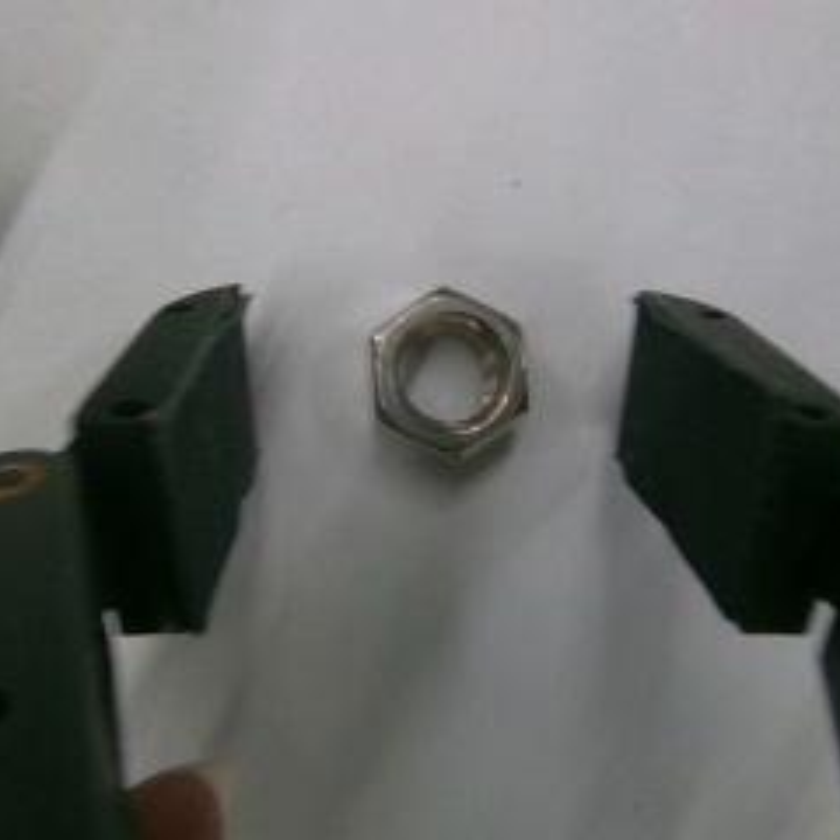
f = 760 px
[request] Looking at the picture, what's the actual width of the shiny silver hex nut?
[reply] 2.0cm
